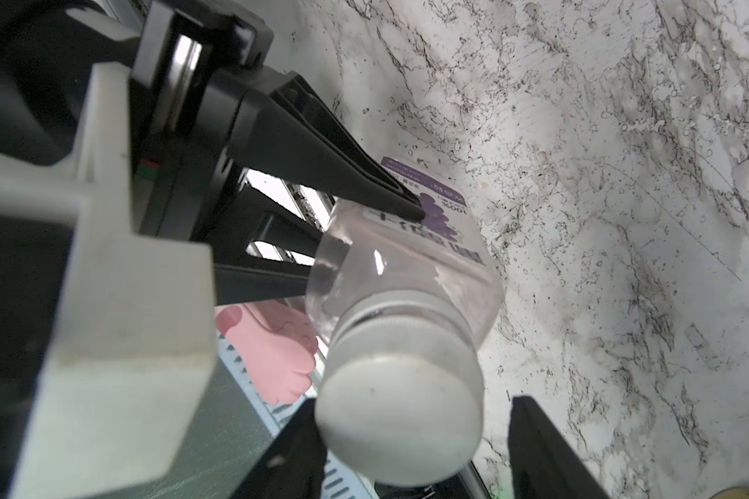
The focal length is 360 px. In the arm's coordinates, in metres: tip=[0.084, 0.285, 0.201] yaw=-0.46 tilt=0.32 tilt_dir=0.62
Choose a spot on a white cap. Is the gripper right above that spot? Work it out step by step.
White cap: at (401, 418)
Going straight down, the gripper lands at: (426, 423)
Gap right in the picture ~ -0.007 m
Gap up in the picture ~ 0.009 m
Picture right, in the arm's axes = (cos(yaw), sin(yaw)) = (cos(-0.46), sin(-0.46)) = (0.896, -0.444)
Picture up, in the arm's axes = (-sin(yaw), cos(yaw)) = (0.444, 0.896)
Move = gap right * picture right + gap up * picture up = -0.007 * (0.896, -0.444) + 0.009 * (0.444, 0.896) = (-0.002, 0.011) m
New position = tip + move = (0.084, 0.285) + (-0.002, 0.011) = (0.082, 0.296) m
Distance to move = sqrt((-0.002)**2 + 0.011**2) = 0.011 m
Lined up (within 0.02 m)? 0.011 < 0.02, so yes
